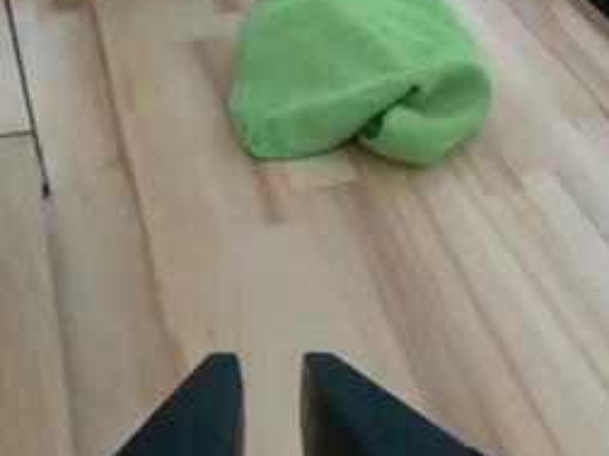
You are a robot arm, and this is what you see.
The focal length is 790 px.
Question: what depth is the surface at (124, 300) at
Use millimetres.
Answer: 414 mm

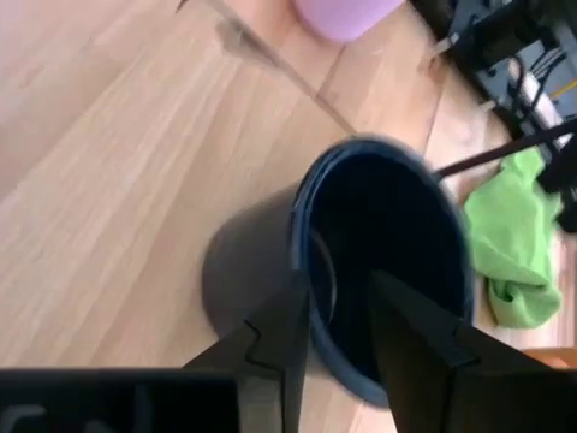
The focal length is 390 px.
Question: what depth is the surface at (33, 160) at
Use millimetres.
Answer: 206 mm

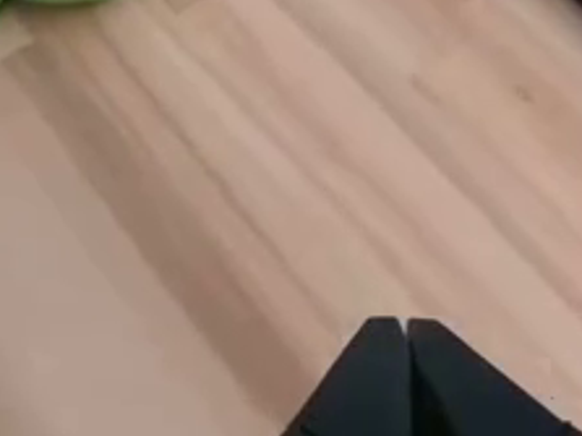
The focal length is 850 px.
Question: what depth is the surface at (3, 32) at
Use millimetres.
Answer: 470 mm

